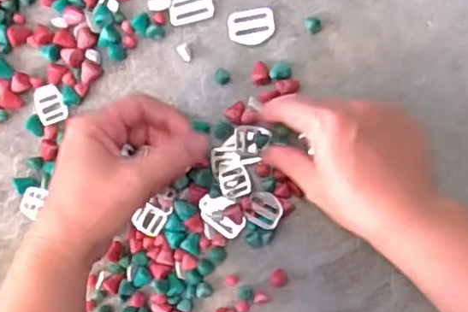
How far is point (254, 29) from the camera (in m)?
0.44
